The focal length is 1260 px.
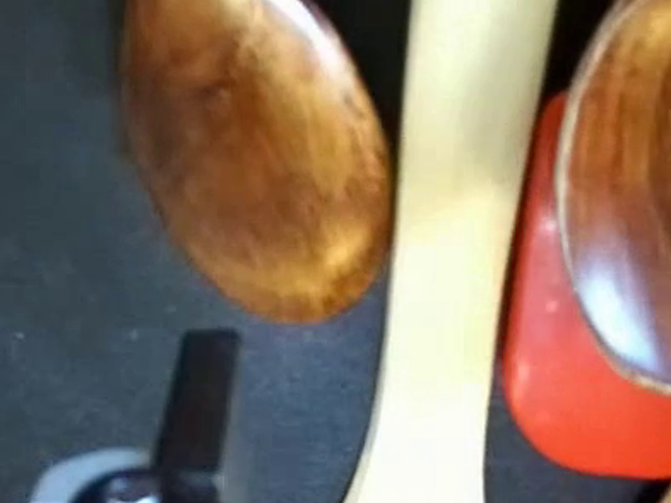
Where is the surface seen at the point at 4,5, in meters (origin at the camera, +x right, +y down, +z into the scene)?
(-0.054, -0.040, 0.206)

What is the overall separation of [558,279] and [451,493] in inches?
1.76

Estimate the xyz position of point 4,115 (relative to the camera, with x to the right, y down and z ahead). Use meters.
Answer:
(-0.056, -0.023, 0.212)

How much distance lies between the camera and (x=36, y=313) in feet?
0.74

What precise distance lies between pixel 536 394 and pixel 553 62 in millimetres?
59

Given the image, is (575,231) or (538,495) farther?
(538,495)

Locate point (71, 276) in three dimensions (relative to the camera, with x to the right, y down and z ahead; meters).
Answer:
(-0.047, 0.004, 0.223)

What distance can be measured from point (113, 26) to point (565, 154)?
7.6 centimetres

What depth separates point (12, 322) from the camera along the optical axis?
0.23 m

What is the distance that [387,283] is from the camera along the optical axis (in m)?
0.22

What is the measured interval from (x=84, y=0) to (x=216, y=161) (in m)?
0.04

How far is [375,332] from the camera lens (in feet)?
0.73

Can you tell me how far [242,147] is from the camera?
0.20 metres

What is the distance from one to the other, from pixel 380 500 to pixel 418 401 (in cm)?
2.3

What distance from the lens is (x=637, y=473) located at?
8.92 inches

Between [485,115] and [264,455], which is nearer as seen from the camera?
[485,115]

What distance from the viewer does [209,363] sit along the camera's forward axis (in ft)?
0.48

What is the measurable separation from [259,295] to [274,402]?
27mm

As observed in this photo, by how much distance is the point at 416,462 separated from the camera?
224 millimetres

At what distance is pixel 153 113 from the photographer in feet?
0.65
